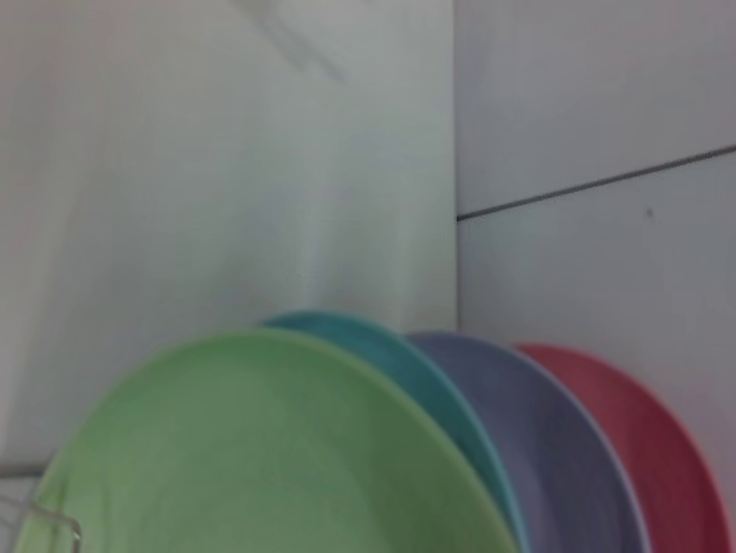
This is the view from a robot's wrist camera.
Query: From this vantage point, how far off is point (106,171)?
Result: Approx. 38.7 cm
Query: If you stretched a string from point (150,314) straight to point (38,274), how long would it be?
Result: Approx. 5.6 cm
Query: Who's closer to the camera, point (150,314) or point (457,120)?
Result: Point (150,314)
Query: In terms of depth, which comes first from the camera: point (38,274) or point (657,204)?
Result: Point (38,274)
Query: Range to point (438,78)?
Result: Approx. 58.4 cm
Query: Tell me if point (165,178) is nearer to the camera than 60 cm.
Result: Yes
